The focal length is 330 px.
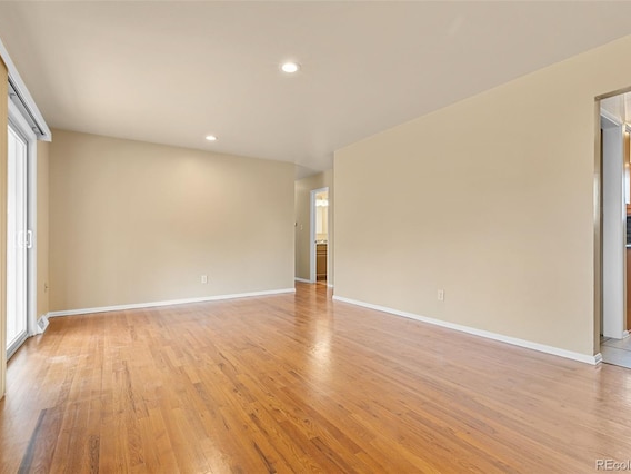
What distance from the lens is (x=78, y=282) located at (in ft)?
14.5

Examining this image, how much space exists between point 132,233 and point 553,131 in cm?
521

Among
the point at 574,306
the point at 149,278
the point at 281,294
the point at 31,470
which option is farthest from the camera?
the point at 281,294

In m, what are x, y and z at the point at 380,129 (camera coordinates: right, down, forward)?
(0.89, -1.46, 4.47)

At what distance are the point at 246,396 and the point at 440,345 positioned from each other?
6.29ft

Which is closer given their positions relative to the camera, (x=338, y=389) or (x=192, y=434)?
(x=192, y=434)

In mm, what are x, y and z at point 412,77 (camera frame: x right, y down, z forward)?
(881, -1446, 2976)

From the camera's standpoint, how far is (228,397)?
2.09 meters

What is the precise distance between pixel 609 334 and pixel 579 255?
1.28m

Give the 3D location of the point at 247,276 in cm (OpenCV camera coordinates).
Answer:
(-122, 71, 583)

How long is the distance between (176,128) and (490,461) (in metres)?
4.55

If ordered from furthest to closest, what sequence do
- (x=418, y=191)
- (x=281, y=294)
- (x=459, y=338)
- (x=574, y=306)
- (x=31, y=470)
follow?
(x=281, y=294) → (x=418, y=191) → (x=459, y=338) → (x=574, y=306) → (x=31, y=470)

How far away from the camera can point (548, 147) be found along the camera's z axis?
9.45ft

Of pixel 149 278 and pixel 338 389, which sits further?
pixel 149 278

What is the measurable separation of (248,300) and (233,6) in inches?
166

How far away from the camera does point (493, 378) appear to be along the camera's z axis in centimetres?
237

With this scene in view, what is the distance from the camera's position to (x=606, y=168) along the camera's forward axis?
3306 mm

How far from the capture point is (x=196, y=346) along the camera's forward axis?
3090mm

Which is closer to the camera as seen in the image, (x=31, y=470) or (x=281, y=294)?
(x=31, y=470)

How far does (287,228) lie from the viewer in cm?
632

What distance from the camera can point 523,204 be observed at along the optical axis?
3.05m

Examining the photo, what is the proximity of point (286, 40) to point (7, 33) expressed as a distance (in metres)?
1.94

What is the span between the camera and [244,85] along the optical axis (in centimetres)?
309
